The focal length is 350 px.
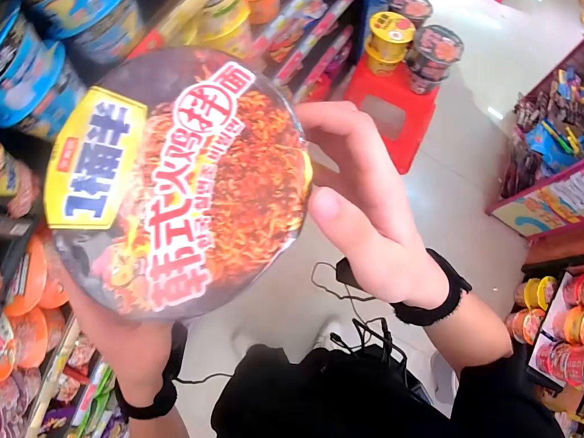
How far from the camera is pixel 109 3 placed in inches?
13.40

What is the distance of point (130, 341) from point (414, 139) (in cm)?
139.9

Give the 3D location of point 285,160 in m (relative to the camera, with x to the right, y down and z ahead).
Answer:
(-0.003, -0.028, 0.164)

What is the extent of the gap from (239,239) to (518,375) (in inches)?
11.42

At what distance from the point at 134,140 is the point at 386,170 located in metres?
0.133

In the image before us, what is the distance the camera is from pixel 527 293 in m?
1.203

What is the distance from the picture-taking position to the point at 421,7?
88.8cm

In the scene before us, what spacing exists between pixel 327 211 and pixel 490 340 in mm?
265

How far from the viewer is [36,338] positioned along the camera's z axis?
1.649 feet

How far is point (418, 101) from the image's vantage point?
1127 mm

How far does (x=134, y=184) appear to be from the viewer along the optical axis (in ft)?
0.549

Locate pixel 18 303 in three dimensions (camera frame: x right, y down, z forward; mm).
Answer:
(-442, 121, 424)

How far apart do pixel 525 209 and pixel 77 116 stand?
1450 millimetres

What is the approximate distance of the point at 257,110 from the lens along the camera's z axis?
0.167m

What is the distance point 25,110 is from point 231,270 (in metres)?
0.368

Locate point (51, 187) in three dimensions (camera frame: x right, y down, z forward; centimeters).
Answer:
(-13.8, -2.3, 16.6)

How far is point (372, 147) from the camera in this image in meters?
0.177

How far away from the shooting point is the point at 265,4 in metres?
0.742
